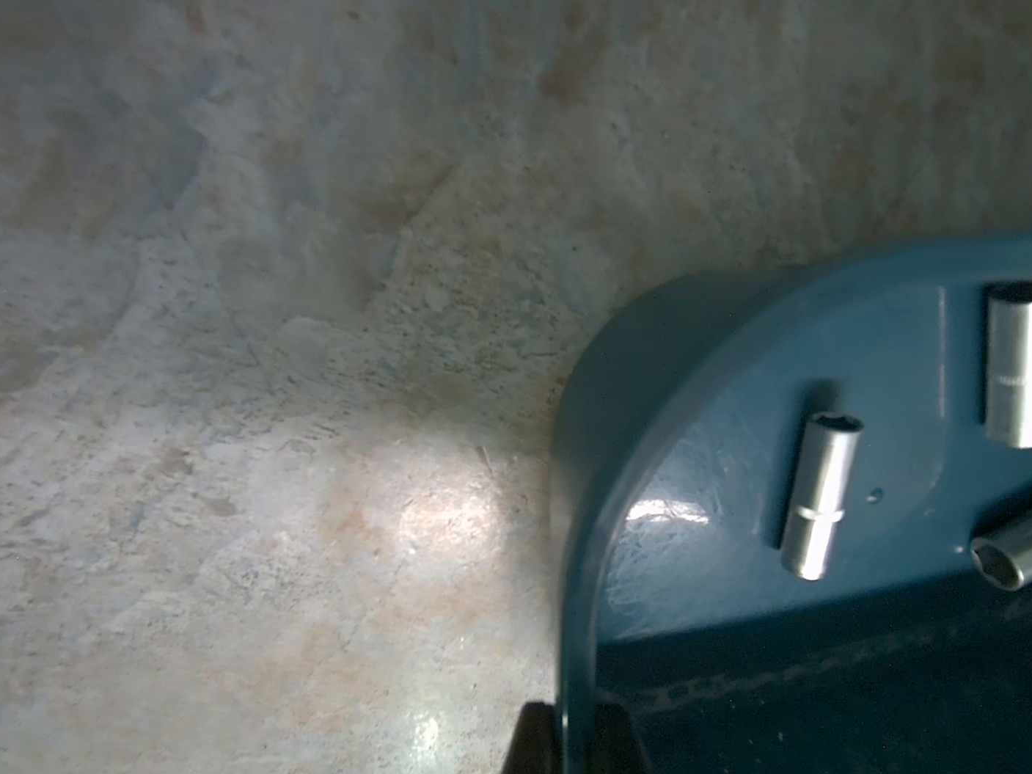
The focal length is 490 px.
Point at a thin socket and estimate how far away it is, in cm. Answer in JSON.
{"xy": [829, 432], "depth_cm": 13.9}
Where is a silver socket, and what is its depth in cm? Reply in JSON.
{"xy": [1025, 307], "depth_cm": 13.7}
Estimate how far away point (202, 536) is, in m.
0.121
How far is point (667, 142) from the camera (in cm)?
11.2
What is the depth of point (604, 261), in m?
0.119
